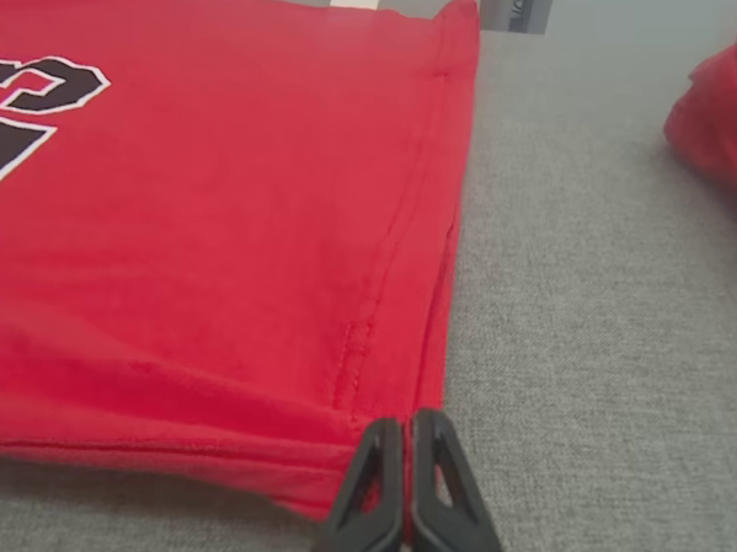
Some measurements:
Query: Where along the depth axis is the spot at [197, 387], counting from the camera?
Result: 12.8 centimeters
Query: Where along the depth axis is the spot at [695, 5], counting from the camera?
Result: 60.7 centimeters
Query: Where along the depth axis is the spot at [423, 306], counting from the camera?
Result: 15.6 centimeters
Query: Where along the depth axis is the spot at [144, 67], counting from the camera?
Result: 25.7 centimeters
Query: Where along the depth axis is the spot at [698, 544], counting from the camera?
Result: 12.6 centimeters
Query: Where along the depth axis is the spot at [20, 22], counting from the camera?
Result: 28.8 centimeters
